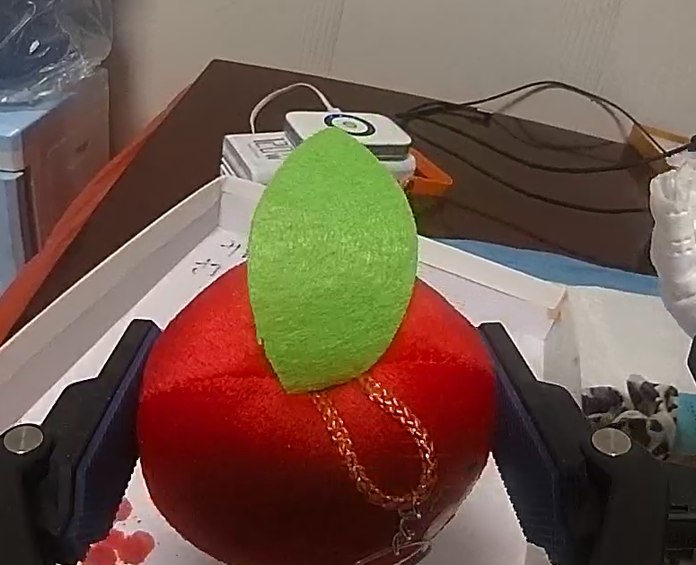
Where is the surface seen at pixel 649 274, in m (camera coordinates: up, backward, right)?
(-0.001, -0.457, 0.277)

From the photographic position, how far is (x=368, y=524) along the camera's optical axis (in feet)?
0.268

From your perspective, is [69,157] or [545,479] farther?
[69,157]

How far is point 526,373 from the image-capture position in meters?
0.098

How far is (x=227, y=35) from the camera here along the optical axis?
2.330 ft

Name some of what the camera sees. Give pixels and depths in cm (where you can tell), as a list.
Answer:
- white tray (36, 384): 23.4 cm
- green felt leaf (333, 273): 8.4 cm
- red plush apple (304, 445): 8.0 cm
- thin gold chain (425, 445)

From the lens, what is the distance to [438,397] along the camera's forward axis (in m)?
0.088

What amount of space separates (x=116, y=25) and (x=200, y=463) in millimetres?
801

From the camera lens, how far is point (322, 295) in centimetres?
8.4

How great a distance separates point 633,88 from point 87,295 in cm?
79.7

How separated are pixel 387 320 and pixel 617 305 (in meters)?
0.384

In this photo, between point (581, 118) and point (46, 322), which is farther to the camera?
point (581, 118)

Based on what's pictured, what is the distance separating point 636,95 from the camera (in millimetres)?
735

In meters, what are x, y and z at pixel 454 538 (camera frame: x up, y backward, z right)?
(-0.118, -0.231, 0.049)

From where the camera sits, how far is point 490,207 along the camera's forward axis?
0.496 m

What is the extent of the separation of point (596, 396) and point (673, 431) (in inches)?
2.06

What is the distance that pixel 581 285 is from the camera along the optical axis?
16.52 inches

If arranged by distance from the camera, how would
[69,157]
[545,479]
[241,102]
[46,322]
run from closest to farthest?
1. [545,479]
2. [46,322]
3. [241,102]
4. [69,157]
